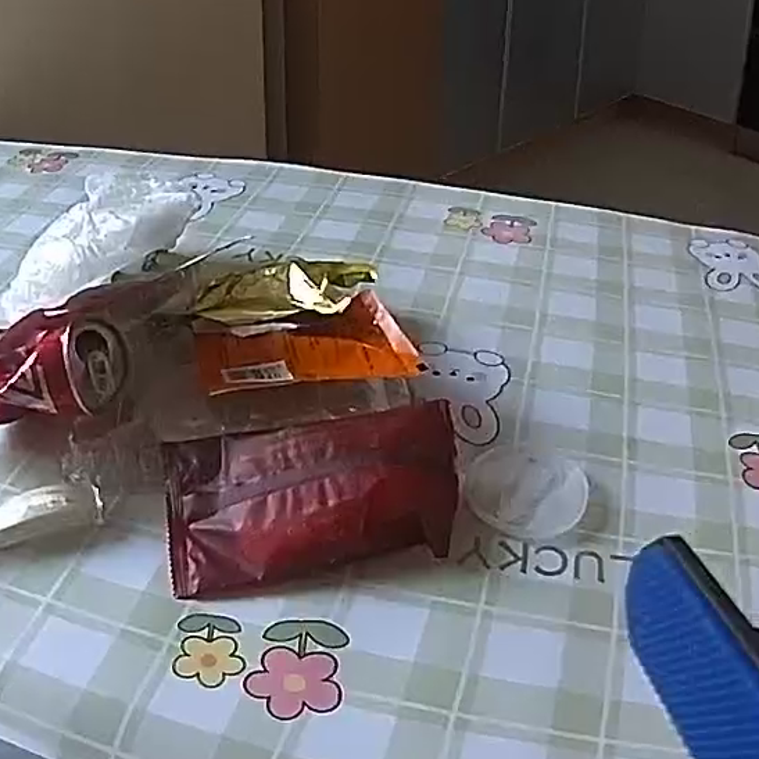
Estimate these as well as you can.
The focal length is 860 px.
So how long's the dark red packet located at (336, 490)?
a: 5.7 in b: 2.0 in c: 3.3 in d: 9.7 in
a
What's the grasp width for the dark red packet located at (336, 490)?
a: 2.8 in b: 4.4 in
a
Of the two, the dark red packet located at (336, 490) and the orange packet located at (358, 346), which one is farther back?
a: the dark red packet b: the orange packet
b
